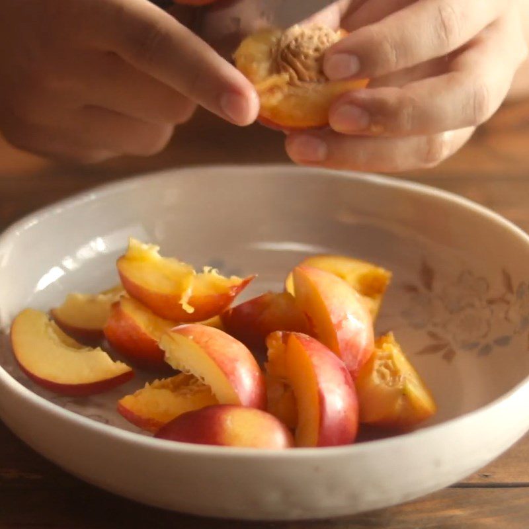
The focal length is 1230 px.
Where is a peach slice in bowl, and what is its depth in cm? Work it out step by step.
Pixel: (175, 285)
Edge pixels: (117, 265), (231, 302)
Apparent size = sqrt((231 - 117)**2 + (302 - 265)**2) = 120 px
Physical size ~ 5.8 cm
Depth = focal length * physical size / apparent size = 1230 * 5.8 / 120 = 59.5 cm
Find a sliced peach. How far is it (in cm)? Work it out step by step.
Pixel: (229, 428)
Edge pixels: (164, 426), (291, 434)
Apparent size = sqrt((291 - 164)**2 + (434 - 426)**2) = 127 px
Physical size ~ 5.1 cm
Depth = focal length * physical size / apparent size = 1230 * 5.1 / 127 = 49.4 cm
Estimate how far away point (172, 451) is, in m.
0.457
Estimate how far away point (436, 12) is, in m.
0.604
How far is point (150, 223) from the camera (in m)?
0.689
